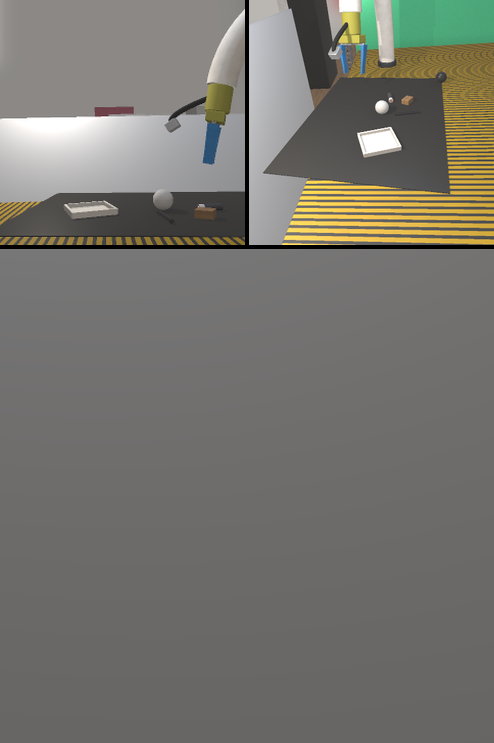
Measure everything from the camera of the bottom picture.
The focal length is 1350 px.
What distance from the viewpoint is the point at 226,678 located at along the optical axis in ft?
0.732

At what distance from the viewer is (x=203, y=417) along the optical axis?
0.646 feet

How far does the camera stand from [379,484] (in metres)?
0.202

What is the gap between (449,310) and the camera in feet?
0.614
